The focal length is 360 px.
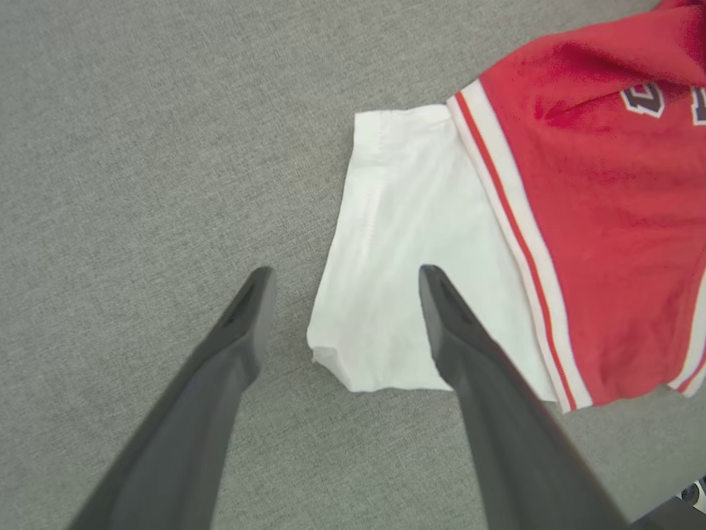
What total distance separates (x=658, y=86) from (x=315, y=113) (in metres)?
0.162

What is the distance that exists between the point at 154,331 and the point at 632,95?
9.74 inches

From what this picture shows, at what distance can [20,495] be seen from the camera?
0.157 metres

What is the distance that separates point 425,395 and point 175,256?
0.133m

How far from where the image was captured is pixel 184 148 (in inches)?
6.32

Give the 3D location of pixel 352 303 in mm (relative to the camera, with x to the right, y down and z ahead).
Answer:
(0, 18, 166)

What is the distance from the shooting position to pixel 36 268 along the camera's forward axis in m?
0.156

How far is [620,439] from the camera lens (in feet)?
0.608

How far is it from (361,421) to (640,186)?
17.0 centimetres

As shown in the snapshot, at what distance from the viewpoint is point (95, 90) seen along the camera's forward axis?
158 millimetres

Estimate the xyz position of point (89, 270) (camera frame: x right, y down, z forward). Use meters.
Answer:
(-0.122, 0.003, 0.158)

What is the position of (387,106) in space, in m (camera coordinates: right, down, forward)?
(0.016, -0.075, 0.168)

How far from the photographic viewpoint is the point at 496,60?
0.567ft

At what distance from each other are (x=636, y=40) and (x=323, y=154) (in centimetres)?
15.0

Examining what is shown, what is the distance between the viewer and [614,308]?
17.2 cm

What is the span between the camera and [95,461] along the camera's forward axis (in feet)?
0.524

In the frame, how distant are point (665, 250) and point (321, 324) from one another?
16.7 centimetres

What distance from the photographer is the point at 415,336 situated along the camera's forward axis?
0.168m
